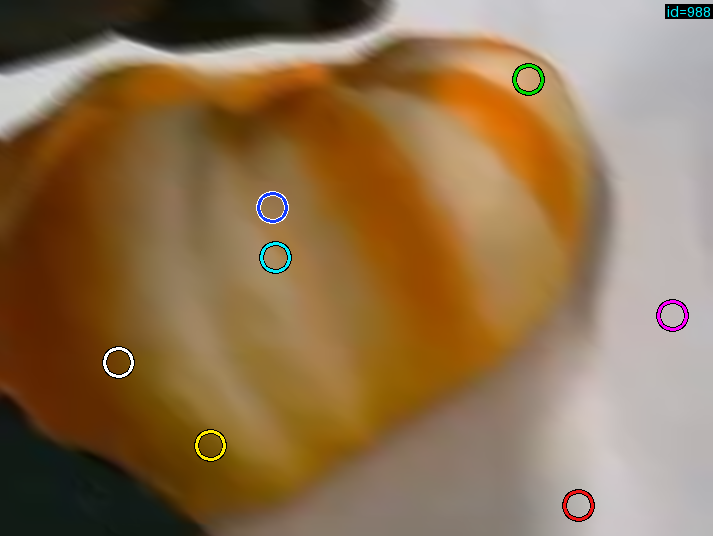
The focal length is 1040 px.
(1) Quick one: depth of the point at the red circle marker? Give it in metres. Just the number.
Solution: 0.143
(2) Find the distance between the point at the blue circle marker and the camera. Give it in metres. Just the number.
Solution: 0.141
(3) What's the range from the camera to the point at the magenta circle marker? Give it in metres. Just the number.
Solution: 0.161
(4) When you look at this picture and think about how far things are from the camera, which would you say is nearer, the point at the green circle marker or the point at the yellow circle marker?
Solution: point at the yellow circle marker
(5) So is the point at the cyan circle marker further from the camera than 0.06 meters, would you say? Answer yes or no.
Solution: Yes.
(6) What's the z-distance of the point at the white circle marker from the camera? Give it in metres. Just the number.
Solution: 0.134
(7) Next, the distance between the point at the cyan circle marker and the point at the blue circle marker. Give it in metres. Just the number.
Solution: 0.007
